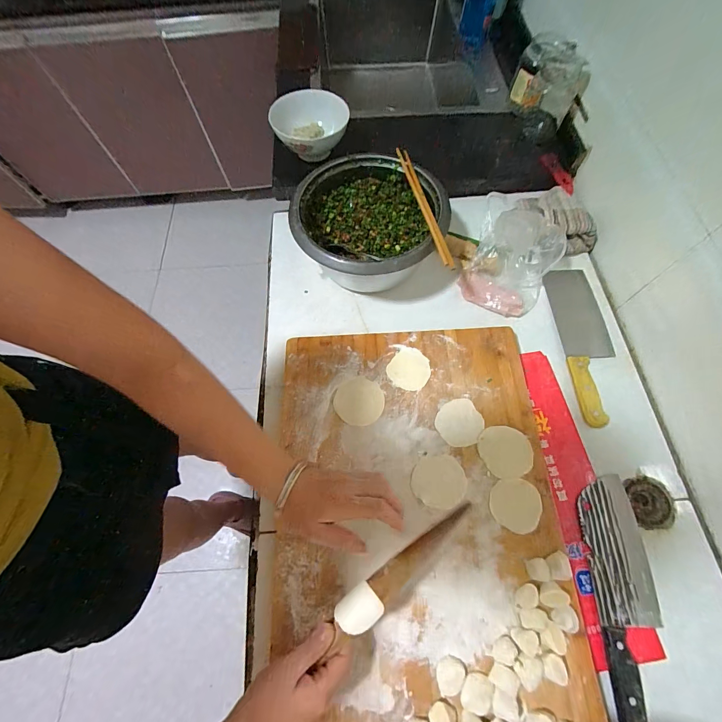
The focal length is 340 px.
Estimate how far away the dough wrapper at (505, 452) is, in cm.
47.6
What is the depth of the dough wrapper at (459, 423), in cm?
49.5
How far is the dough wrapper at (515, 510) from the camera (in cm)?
44.8
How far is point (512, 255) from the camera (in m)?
0.506
